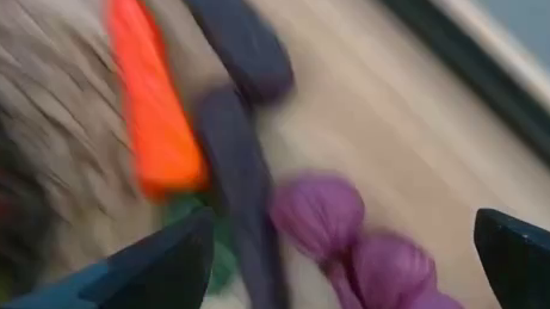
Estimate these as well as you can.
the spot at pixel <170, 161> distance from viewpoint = 208 millimeters
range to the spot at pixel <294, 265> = 235 millimeters
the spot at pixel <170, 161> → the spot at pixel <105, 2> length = 132 millimeters
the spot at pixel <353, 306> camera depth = 186 millimeters
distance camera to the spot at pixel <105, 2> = 268 millimeters
